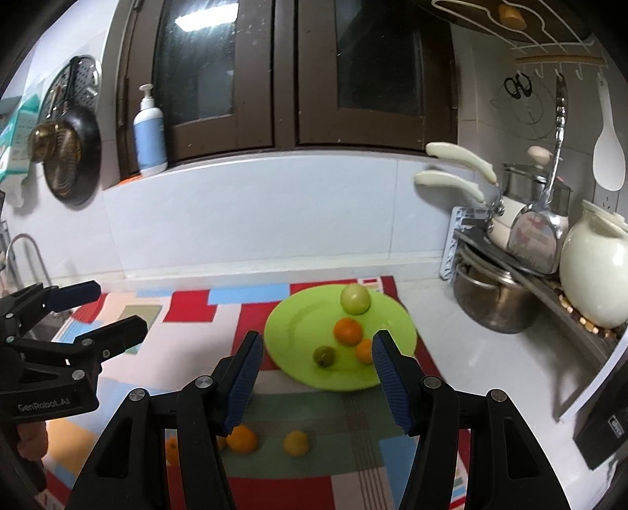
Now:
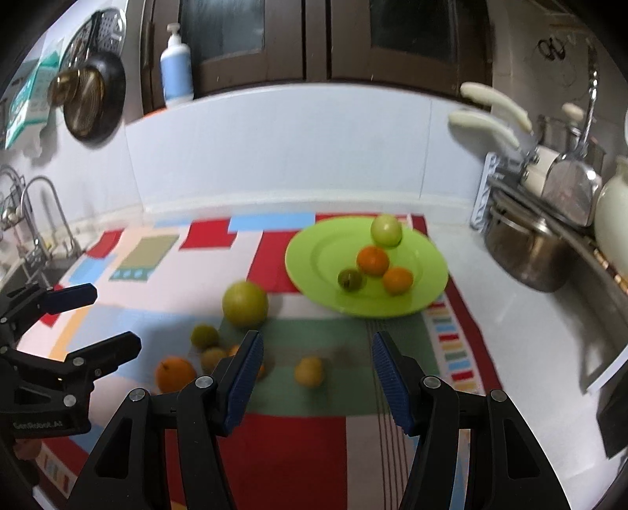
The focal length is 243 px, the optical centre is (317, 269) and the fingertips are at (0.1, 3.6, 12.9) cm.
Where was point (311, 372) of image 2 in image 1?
[297, 444]
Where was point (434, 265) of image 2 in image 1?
[404, 330]
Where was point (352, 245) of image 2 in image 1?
[327, 315]
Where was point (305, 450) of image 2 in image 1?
[299, 504]
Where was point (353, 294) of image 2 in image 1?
[329, 369]
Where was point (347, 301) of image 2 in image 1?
[324, 377]
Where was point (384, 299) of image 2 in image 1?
[357, 370]
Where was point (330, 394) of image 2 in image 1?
[315, 458]
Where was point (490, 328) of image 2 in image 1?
[463, 371]
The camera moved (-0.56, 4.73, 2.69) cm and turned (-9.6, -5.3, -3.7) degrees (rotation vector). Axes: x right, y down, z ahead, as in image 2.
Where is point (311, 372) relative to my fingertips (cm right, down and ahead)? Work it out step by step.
Same point in image 1: (297, 444)
Lens distortion: too large to triangulate
Estimated depth ≈ 18.5 cm
Right of the camera ≈ -0.5 cm
Down from the camera ≈ 8.4 cm
Offset = (right, down, depth) - fingertips = (-0.5, 8.4, 18.5) - (0.1, 3.6, 12.9) = (-0.6, 4.8, 5.6) cm
Between the fingers? no
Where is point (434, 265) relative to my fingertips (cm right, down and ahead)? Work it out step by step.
Same point in image 1: (404, 330)
Lens distortion: too large to triangulate
Estimated depth ≈ 30.2 cm
Right of the camera ≈ 15.9 cm
Down from the camera ≈ -0.6 cm
Offset = (right, down, depth) - fingertips = (15.9, -0.6, 30.2) - (0.1, 3.6, 12.9) = (15.8, -4.2, 17.3) cm
Between the fingers? no
